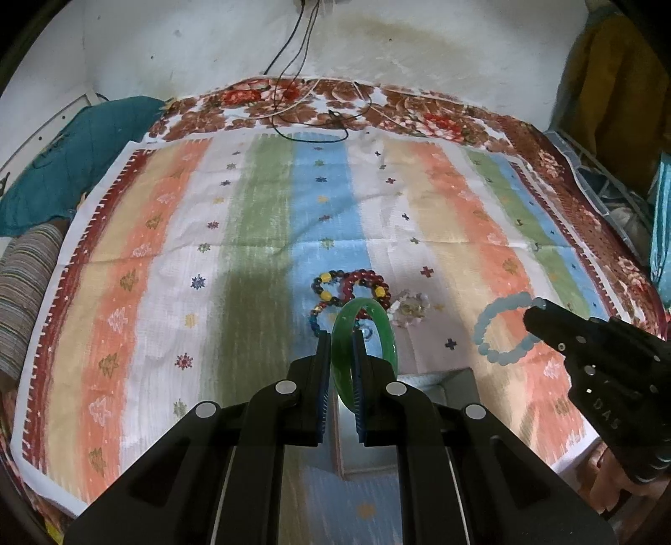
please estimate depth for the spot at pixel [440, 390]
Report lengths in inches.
10.3 in
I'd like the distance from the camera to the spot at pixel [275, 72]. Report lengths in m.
0.677 m
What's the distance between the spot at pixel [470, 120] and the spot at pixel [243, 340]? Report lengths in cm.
101.0 cm
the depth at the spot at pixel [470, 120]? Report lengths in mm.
750 mm
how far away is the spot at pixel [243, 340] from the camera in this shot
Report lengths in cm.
28.2 cm
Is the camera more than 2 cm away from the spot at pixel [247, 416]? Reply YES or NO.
YES
